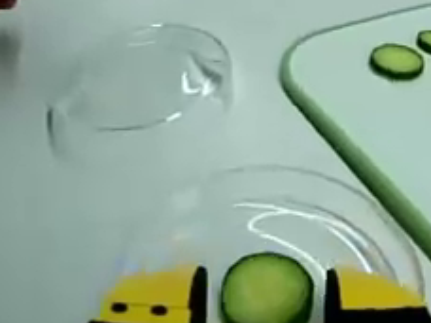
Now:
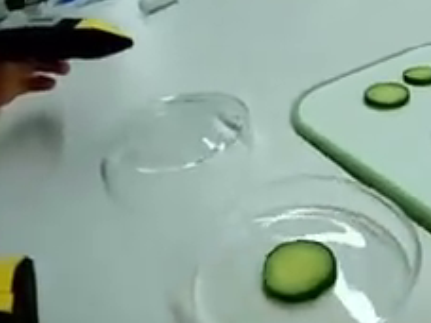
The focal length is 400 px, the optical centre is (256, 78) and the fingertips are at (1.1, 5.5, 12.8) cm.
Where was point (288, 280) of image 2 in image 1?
[252, 307]
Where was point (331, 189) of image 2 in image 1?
[319, 181]
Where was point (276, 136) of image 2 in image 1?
[260, 94]
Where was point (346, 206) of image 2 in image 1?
[335, 209]
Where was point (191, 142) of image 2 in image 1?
[160, 89]
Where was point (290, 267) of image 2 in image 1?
[256, 289]
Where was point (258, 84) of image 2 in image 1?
[246, 20]
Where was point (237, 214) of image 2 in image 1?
[199, 198]
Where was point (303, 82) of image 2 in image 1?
[298, 26]
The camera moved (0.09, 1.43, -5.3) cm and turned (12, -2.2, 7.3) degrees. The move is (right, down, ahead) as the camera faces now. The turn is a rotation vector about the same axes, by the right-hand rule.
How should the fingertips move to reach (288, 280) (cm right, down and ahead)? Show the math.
Same point in image 1: (252, 307)
Lens distortion: large, but it mostly cancels out here
Corrected for the turn = (252, 307) rotated by (-12, 2.2, -7.3) degrees = (308, 433)
Disparity in y = 433 - 280 = 153 px
Pixels from centre = 433 - 78 = 355 px
Depth = (focal length · move down - pixels from centre · move ahead) / disparity = (400 · 1.43 - 355 · (-5.3)) / 153 = (572 - (-1881.5)) / 153 = 2453.5 / 153 = 16.0 cm
Right of the camera ≈ 1.4 cm
Down from the camera ≈ 8.9 cm
Offset = (right, down, depth) - fingertips = (1.4, 8.9, 16.0) - (1.1, 5.5, 12.8) = (0.3, 3.4, 3.2) cm
Is that point where the fingertips would close? no
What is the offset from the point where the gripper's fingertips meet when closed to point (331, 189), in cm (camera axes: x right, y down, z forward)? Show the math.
Same point in image 1: (319, 181)
Lens distortion: small
Corrected for the turn = (319, 181) rotated by (-12, 2.2, -7.3) degrees = (360, 267)
Disparity in y = 267 - 189 = 78 px
Pixels from centre = 267 - 78 = 189 px
Depth = (focal length · move down - pixels from centre · move ahead) / disparity = (400 · 1.43 - 189 · (-5.3)) / 78 = (572 - (-1001.7)) / 78 = 1573.7 / 78 = 20.2 cm
Right of the camera ≈ 3.9 cm
Down from the camera ≈ 5.8 cm
Offset = (right, down, depth) - fingertips = (3.9, 5.8, 20.2) - (1.1, 5.5, 12.8) = (2.8, 0.3, 7.4) cm
Is that point where the fingertips would close? no
